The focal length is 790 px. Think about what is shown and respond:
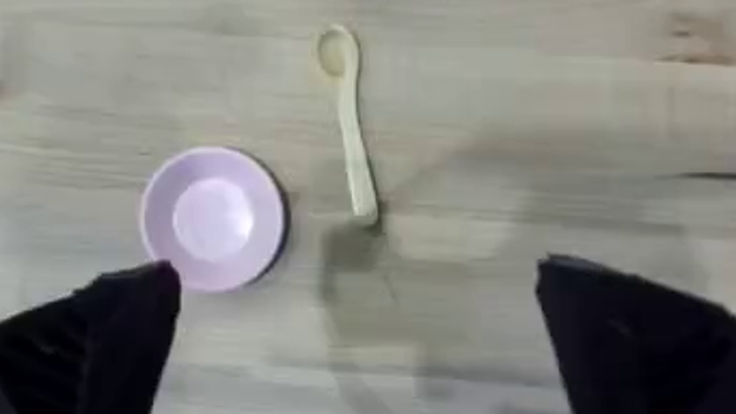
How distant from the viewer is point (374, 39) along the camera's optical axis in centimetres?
43.1

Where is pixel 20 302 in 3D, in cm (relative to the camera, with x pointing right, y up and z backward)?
(-19.8, -5.5, -44.6)

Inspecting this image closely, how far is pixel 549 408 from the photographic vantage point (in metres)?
0.429

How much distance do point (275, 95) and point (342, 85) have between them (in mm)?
38

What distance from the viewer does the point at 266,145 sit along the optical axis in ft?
1.429

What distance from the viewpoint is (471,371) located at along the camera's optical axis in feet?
1.416

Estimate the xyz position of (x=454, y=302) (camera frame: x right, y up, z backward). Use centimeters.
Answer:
(4.7, -5.3, -43.1)

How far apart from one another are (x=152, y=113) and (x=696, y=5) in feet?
0.978

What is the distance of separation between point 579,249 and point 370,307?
4.62 inches

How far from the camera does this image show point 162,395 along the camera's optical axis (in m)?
0.442

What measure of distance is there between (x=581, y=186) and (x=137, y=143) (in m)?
0.245

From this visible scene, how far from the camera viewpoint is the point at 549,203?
0.427 metres

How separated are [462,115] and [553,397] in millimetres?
161

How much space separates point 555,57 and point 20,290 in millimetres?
325

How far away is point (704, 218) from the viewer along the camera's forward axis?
42.2cm

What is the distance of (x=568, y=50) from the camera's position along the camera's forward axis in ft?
1.394

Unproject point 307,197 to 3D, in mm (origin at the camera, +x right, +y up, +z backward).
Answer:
(-33, 5, -435)

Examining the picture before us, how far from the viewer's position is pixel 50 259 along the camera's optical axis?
1.457ft
